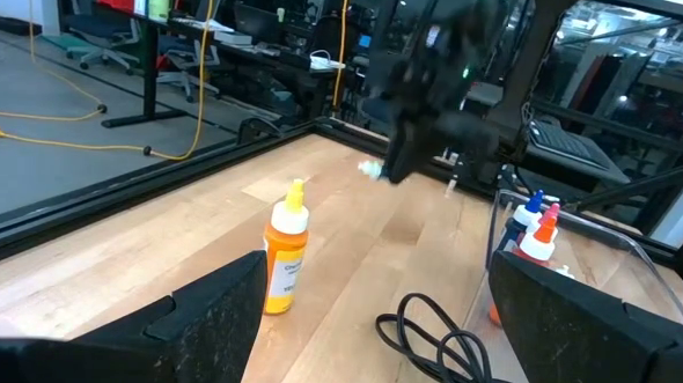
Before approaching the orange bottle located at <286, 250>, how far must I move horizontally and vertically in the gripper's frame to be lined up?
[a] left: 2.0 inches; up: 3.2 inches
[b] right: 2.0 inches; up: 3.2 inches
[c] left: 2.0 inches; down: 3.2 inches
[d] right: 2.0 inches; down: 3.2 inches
c
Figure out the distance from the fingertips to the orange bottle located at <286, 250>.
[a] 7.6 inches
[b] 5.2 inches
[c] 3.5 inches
a
